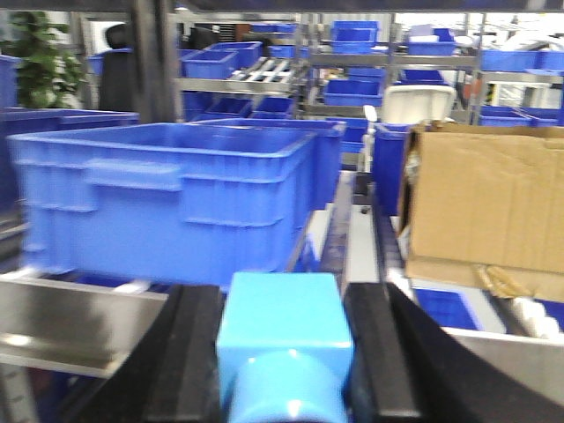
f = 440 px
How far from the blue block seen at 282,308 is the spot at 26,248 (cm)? 53 cm
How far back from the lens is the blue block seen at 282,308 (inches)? 4 in
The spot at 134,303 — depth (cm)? 49 cm
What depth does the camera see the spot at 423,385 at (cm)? 8 cm
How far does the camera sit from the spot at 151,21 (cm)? 88 cm
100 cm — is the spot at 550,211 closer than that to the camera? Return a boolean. true
